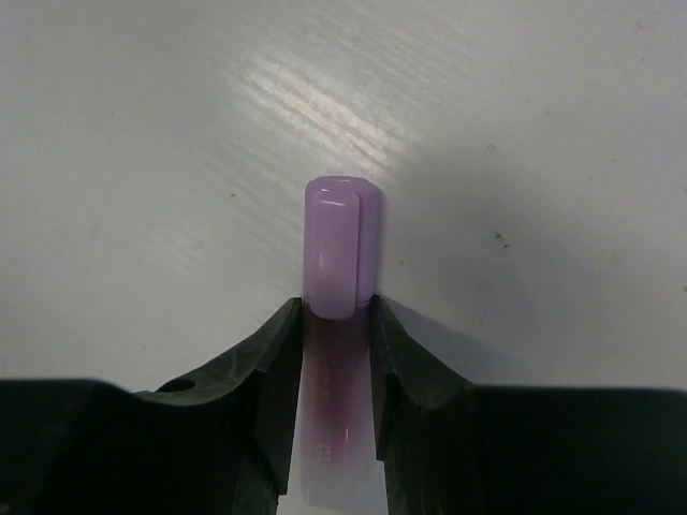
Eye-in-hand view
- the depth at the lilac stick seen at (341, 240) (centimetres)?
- 13.4 centimetres
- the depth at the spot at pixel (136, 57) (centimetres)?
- 14.3 centimetres
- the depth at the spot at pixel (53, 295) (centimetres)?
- 16.0 centimetres
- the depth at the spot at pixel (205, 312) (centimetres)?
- 15.5 centimetres
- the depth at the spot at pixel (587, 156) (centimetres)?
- 13.2 centimetres
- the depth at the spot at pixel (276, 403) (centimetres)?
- 9.3 centimetres
